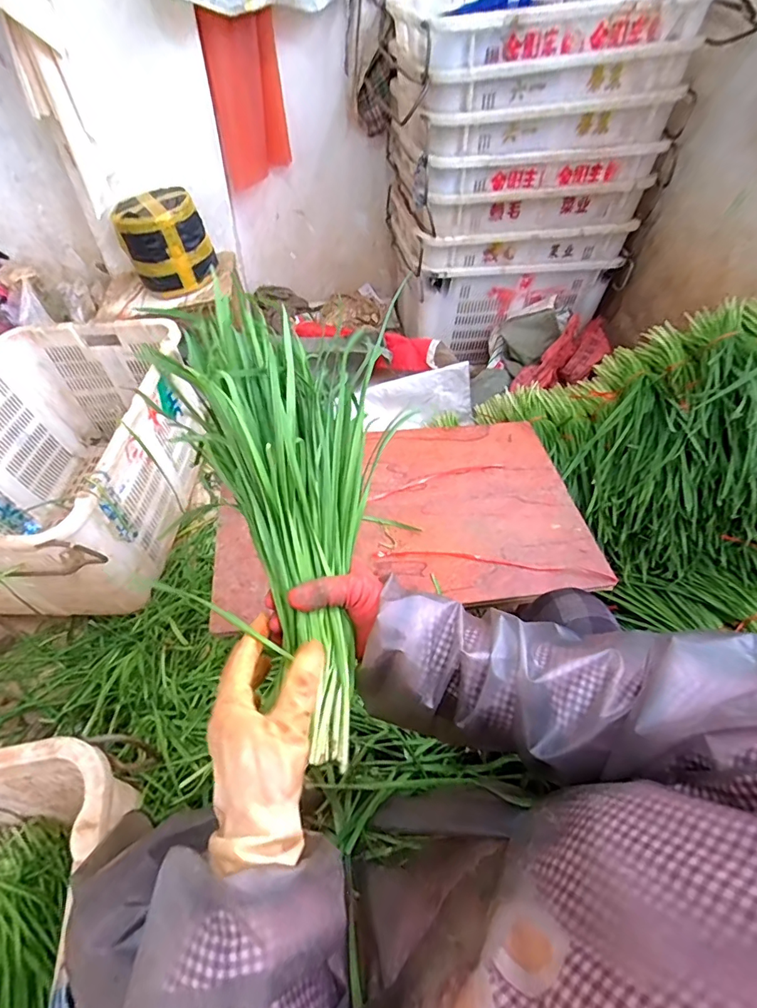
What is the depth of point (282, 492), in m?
0.385
